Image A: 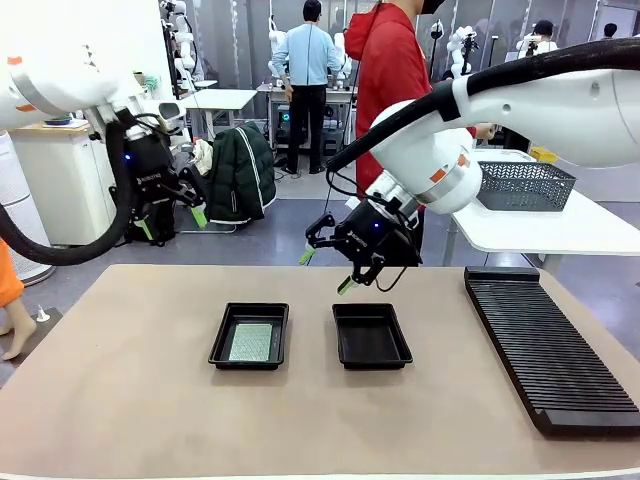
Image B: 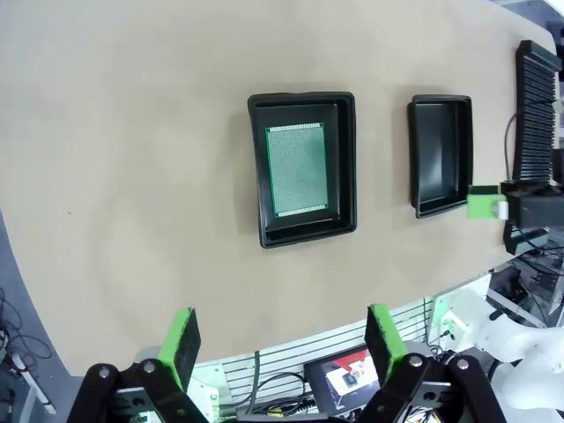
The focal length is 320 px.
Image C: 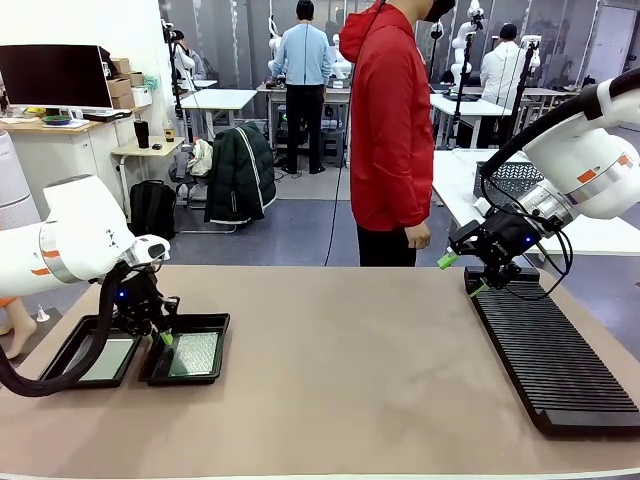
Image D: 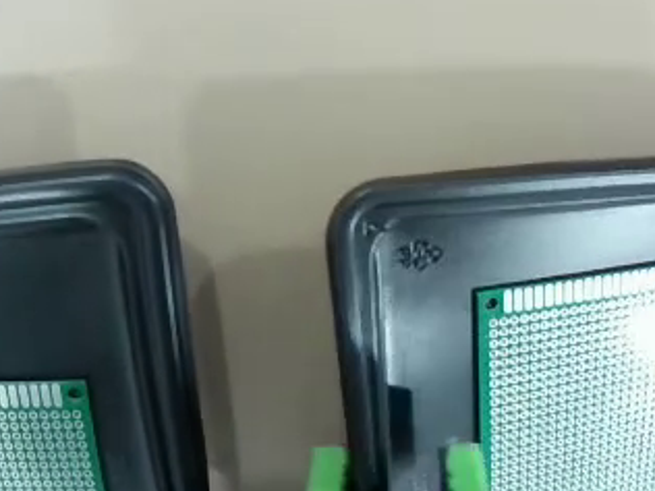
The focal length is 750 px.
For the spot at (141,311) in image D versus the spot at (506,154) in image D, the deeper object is the spot at (506,154) in image D.
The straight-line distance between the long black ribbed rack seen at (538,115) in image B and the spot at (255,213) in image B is 26 inches.
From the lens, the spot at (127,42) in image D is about 6 inches away.
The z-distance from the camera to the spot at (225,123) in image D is 6 inches.
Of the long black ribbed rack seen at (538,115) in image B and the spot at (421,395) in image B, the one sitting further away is the long black ribbed rack seen at (538,115) in image B.
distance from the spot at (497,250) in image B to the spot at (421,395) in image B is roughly 27 inches
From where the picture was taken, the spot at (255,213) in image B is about 16 inches away.
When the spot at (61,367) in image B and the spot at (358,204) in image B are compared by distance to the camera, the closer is the spot at (358,204) in image B.
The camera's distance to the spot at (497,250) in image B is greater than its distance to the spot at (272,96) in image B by 10 inches.
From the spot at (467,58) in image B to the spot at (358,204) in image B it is 14 inches.
